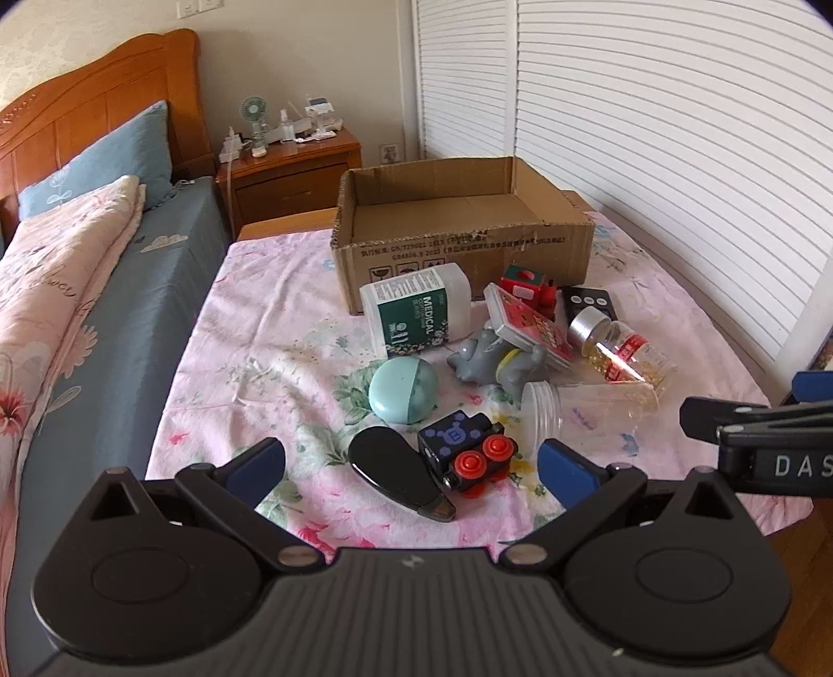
1. Looking from the cardboard box seen at (481, 215) in the image, is the round teal case seen at (403, 386) up or down?
down
2. The round teal case seen at (403, 386) narrower than 0.1 m?
yes
3. Does sliding the cardboard box seen at (481, 215) across to the round teal case seen at (403, 386) bring it closer to the camera or take it farther from the camera?
closer
